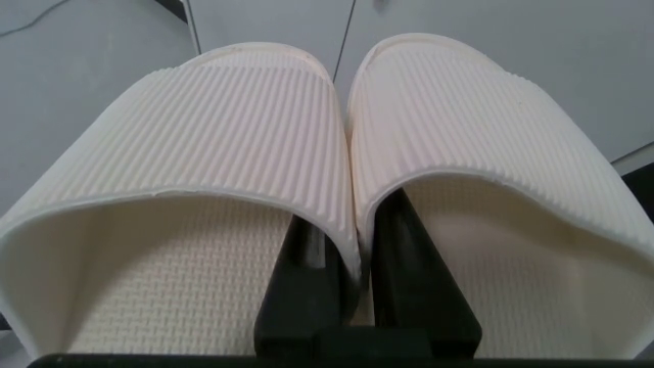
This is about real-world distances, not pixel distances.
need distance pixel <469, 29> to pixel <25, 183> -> My estimate is 38.1 inches.
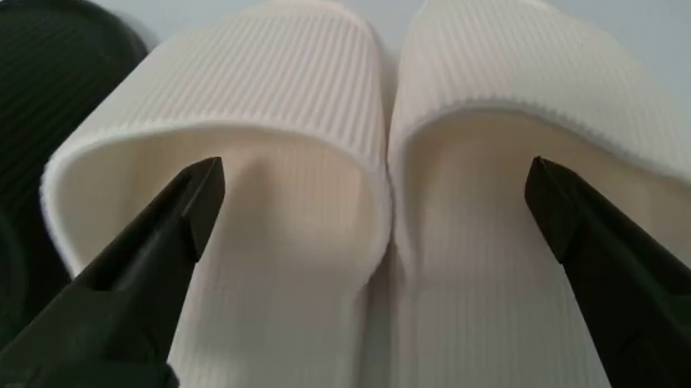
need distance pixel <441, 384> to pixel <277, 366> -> My estimate is 2.1 inches.
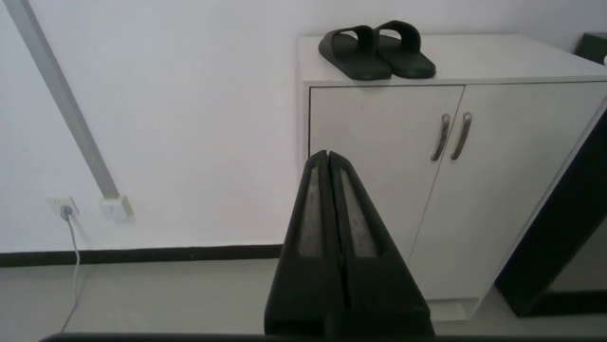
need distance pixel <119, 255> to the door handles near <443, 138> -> My estimate is 38.4 inches.
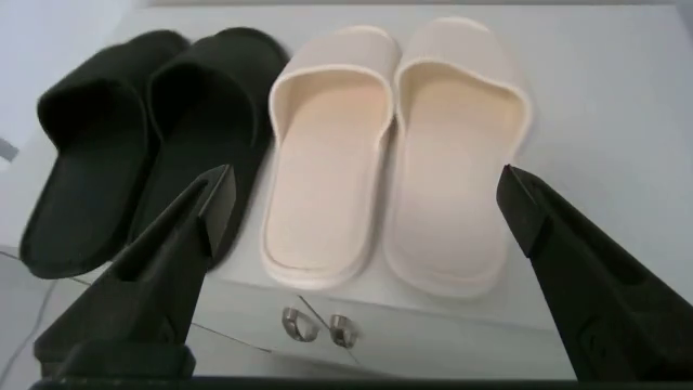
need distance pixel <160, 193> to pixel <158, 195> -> My estimate is 0.1 inches.
